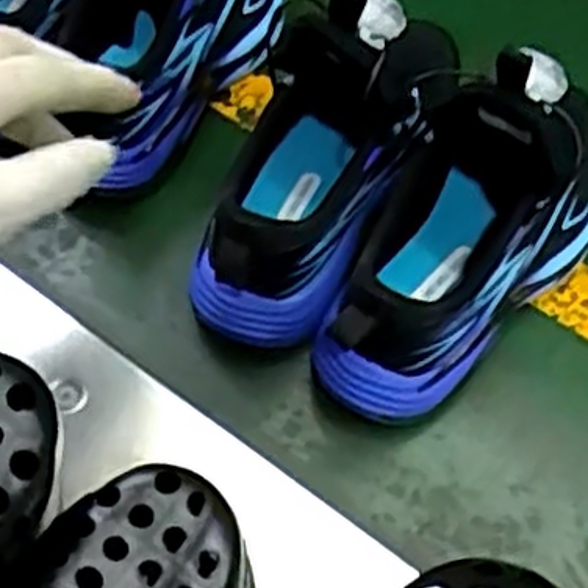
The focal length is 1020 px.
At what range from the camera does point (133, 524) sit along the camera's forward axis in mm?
337

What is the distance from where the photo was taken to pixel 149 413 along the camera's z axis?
1.511 ft

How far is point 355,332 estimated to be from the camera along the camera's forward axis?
1.351 ft

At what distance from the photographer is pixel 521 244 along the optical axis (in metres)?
0.465

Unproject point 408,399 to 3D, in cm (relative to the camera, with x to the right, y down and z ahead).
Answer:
(5.2, 4.8, 46.0)

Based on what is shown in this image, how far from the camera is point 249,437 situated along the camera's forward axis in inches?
18.54

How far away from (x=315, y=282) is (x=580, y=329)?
0.140 metres

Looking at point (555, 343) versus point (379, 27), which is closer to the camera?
point (379, 27)

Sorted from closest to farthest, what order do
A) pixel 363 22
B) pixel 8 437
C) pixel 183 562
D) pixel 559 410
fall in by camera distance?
pixel 8 437 → pixel 183 562 → pixel 363 22 → pixel 559 410

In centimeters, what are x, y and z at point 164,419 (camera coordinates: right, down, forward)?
(-5.9, 5.8, 46.0)

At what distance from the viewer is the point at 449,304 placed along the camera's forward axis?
0.439 metres

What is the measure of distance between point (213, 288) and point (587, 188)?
191 mm

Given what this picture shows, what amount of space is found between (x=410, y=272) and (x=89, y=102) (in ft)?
0.594

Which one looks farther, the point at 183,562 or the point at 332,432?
the point at 332,432

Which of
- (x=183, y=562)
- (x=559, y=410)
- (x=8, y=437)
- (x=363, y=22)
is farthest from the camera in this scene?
(x=559, y=410)

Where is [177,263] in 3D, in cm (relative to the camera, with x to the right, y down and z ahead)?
(-6.2, -1.5, 53.5)

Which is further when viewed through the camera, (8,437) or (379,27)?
(379,27)

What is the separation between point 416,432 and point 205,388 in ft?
0.338

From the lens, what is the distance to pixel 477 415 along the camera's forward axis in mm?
487

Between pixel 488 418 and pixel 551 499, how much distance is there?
0.155 ft

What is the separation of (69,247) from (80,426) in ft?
0.366

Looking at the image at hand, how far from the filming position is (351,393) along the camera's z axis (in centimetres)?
46.2

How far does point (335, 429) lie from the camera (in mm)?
481
